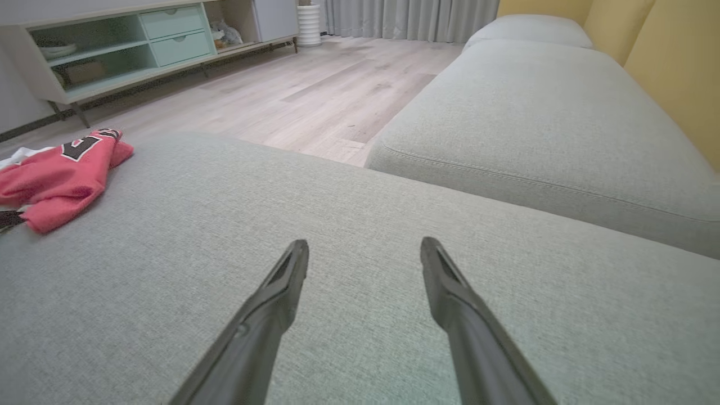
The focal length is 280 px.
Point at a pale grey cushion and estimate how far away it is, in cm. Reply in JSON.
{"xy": [529, 27], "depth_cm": 148.9}
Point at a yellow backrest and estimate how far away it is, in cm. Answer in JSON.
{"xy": [661, 48], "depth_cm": 74.2}
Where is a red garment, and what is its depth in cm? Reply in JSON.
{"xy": [56, 180], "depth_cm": 29.5}
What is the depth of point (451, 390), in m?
0.146
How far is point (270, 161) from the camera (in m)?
0.374
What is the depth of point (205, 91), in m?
1.877
